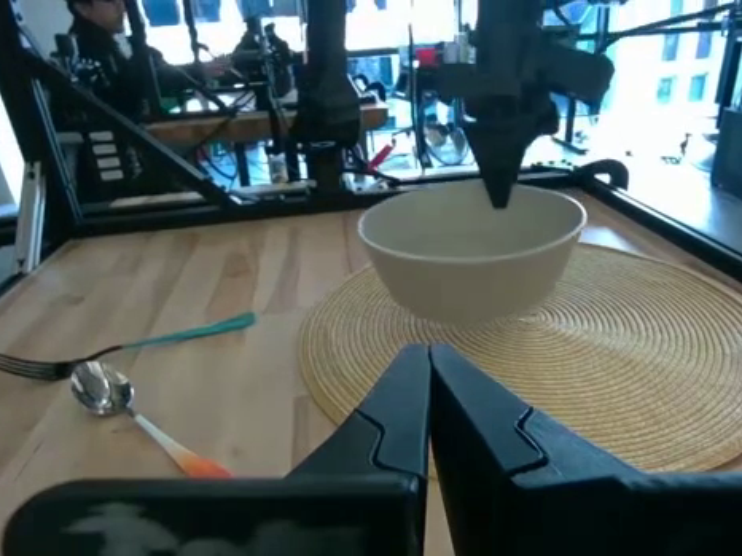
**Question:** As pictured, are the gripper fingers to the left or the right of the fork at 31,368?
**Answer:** Right.

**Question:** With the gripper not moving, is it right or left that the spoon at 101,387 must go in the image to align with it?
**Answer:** Right.

